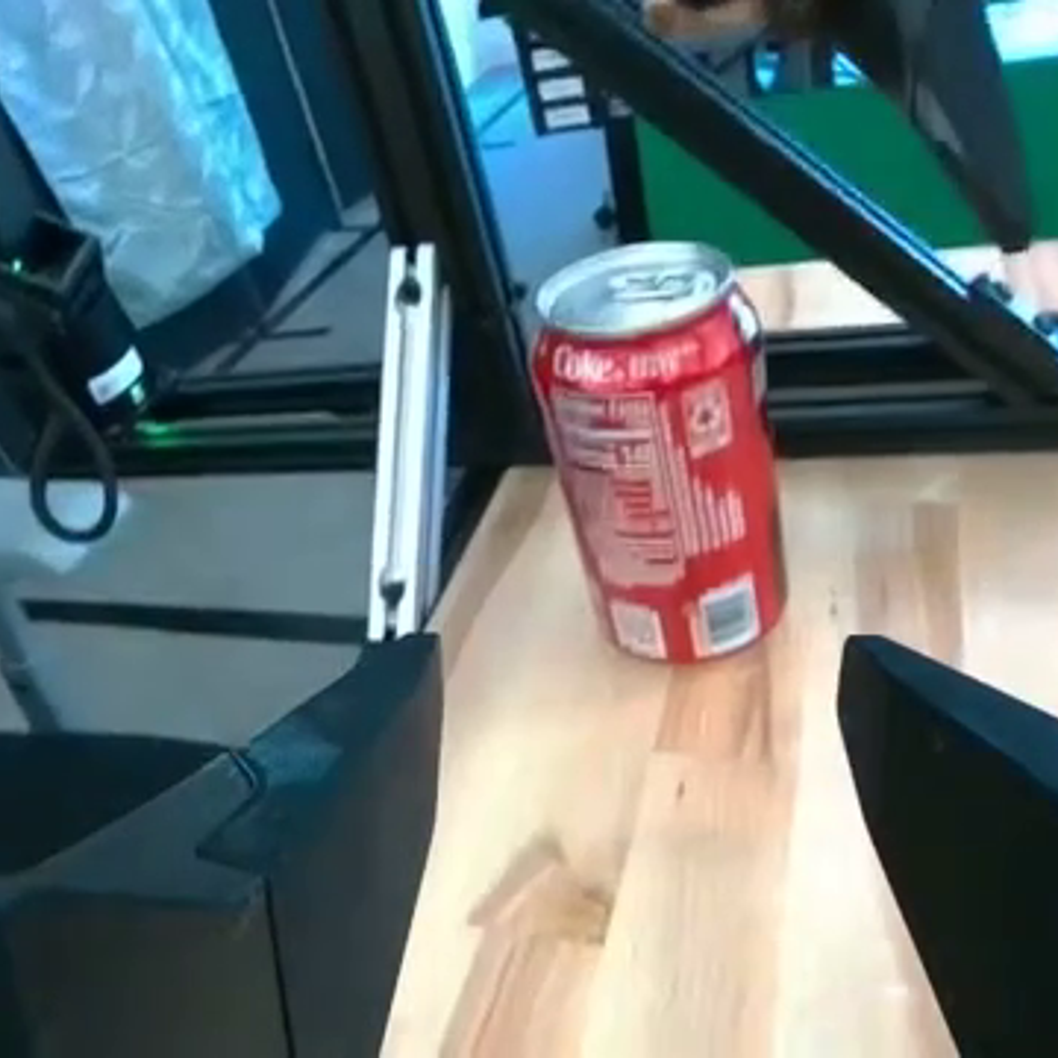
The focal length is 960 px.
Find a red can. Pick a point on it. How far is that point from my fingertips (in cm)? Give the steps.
Where the fingertips would meet: pixel (667, 688), depth ≈ 10.9 cm
Red can: pixel (662, 451), depth ≈ 25.5 cm
Forward = object depth - fingertip depth = 25.5 - 10.9 = 14.6 cm
Right of the fingertips ≈ 1.3 cm
Down from the fingertips ≈ -3.8 cm
Total distance = √(forward² + right² + down²) = √(14.6² + 1.3² + (-3.8)²) = 15.1 cm
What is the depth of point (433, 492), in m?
0.370
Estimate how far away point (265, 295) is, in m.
2.867
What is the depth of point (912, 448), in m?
0.375
